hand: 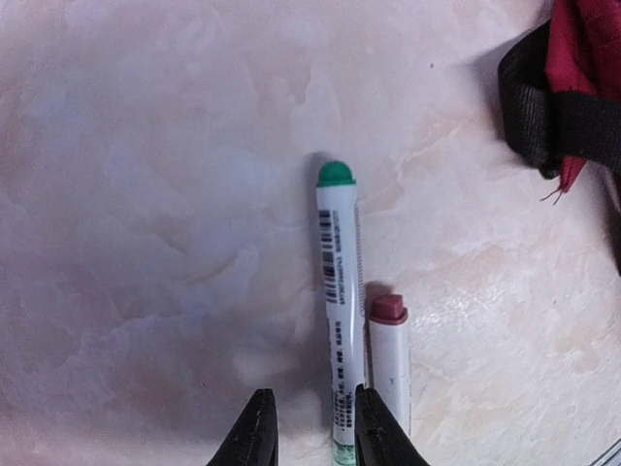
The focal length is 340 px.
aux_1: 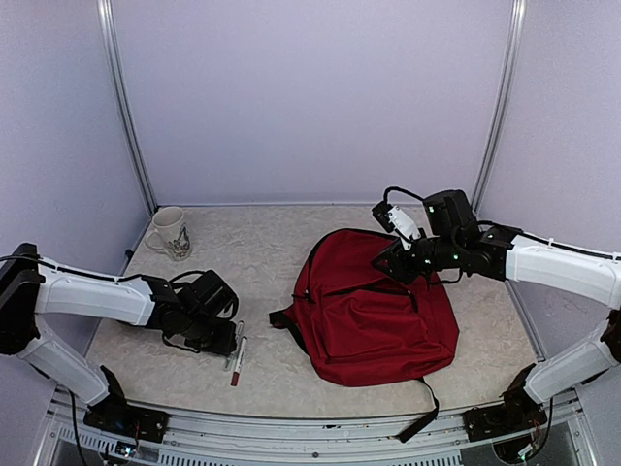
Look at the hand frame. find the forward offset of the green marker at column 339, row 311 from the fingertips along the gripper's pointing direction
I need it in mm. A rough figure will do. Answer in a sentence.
The green marker at column 339, row 311 is 19mm ahead.

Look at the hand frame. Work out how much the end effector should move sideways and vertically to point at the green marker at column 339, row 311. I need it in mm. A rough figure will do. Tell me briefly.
7mm to the right and 21mm up in the tool frame.

